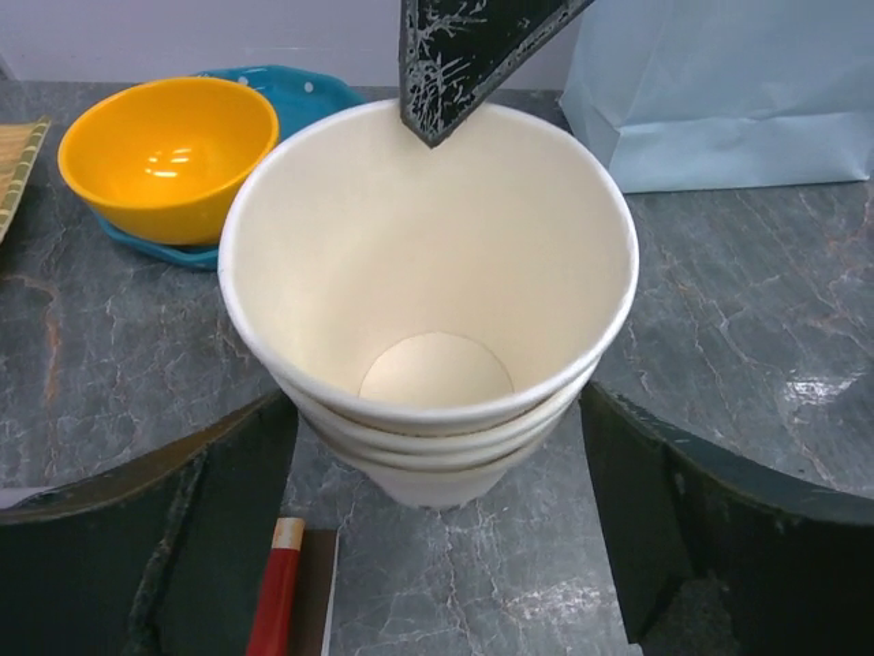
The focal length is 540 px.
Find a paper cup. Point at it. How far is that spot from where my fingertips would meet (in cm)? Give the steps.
Where the fingertips would meet: at (438, 397), depth ≈ 14.9 cm
Paper cup: at (429, 290), depth ≈ 17.4 cm
Forward = object depth - fingertip depth = 17.4 - 14.9 = 2.5 cm
Right of the fingertips ≈ -0.3 cm
Down from the fingertips ≈ -3.1 cm
Total distance = sqrt(forward^2 + right^2 + down^2) = sqrt(2.5^2 + (-0.3)^2 + (-3.1)^2) = 4.0 cm
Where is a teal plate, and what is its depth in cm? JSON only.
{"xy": [305, 96], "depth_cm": 40.3}
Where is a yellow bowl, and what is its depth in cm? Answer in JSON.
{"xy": [161, 153], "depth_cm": 31.7}
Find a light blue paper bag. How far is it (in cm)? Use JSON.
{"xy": [693, 94], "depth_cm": 31.4}
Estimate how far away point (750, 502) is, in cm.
7.1
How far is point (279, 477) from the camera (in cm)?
13.3
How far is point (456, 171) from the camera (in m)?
0.147
